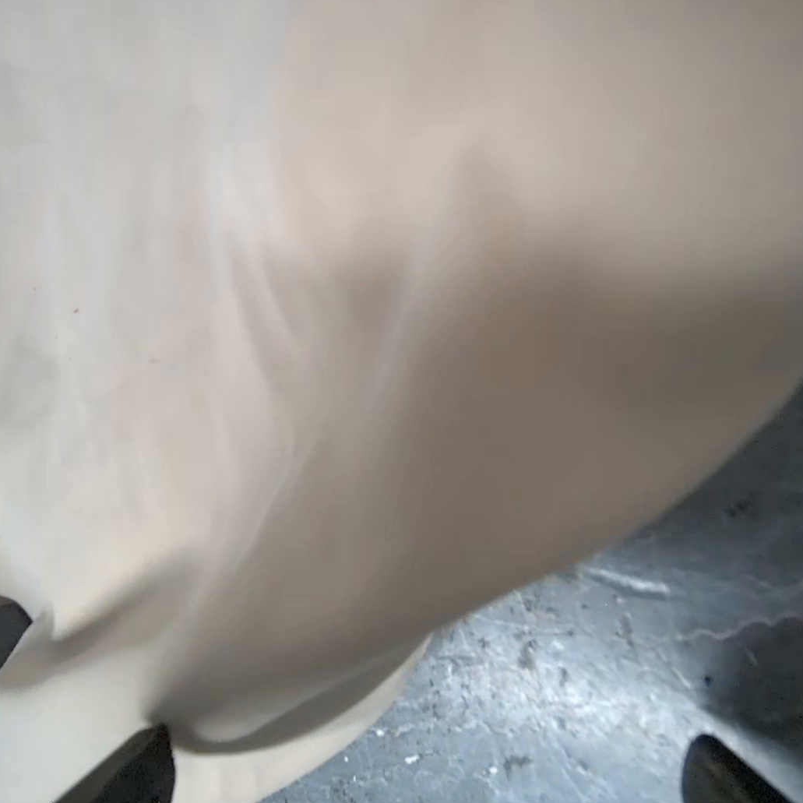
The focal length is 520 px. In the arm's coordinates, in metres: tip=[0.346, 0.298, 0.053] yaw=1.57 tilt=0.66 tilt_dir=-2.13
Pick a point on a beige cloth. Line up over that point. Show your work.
Beige cloth: pixel (374, 279)
Going straight down, the gripper lands at: (513, 658)
Offset right in the image ≈ -0.028 m
Offset up in the image ≈ 0.084 m
Image right, in the arm's axes = (cos(yaw), sin(yaw)) = (cos(1.57), sin(1.57)) = (0.001, 1.000)
Image up, in the arm's axes = (-sin(yaw), cos(yaw)) = (-1.000, 0.001)
Move = offset right × image right + offset up × image up = -0.028 × (0.001, 1.000) + 0.084 × (-1.000, 0.001) = (-0.084, -0.028) m
New position = tip + move = (0.346, 0.298) + (-0.084, -0.028) = (0.262, 0.270) m
Distance to move = √((-0.084)² + (-0.028)²) = 0.089 m
Already lined up (within 0.02 m)? 0.089 ≥ 0.02, so no
